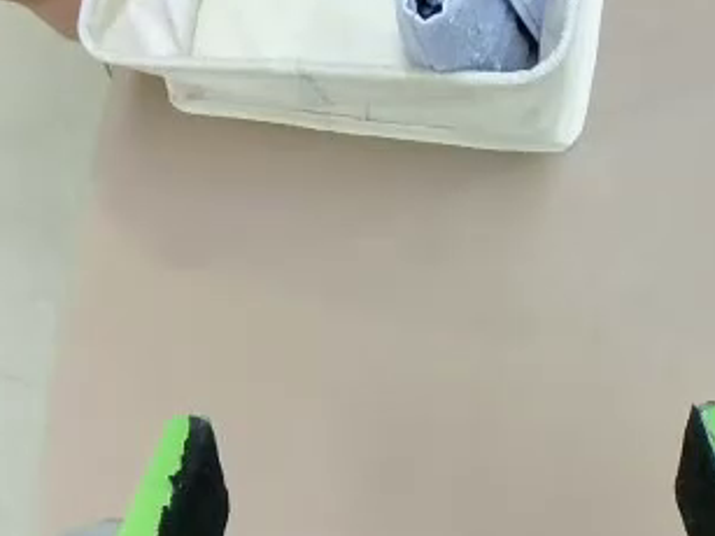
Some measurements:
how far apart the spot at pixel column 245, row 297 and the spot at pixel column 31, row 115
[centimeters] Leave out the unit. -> 128.3
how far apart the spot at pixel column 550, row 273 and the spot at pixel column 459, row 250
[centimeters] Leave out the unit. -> 5.8
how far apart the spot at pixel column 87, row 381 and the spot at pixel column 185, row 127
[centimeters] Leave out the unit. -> 18.9
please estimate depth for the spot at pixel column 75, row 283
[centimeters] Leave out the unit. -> 57.7
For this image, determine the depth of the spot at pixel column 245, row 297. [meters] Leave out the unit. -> 0.546
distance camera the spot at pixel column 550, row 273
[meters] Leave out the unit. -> 0.502
